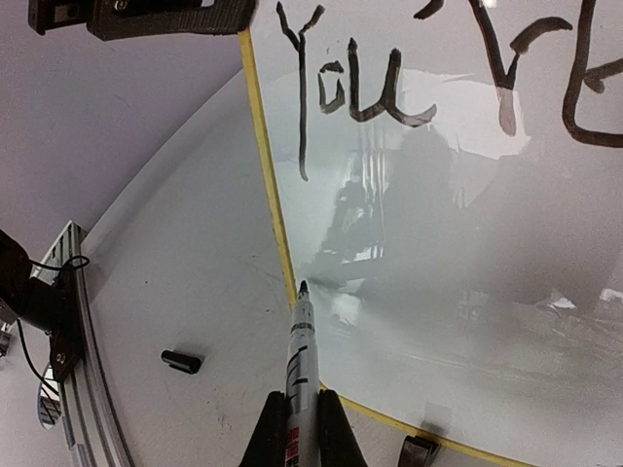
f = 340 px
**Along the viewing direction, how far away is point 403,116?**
Approx. 89 mm

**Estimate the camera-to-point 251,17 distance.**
Approx. 104 mm

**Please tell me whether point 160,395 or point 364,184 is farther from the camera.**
Point 160,395

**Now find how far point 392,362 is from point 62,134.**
Approx. 562 mm

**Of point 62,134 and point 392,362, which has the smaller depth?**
Point 392,362

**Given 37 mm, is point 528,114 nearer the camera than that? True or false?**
False

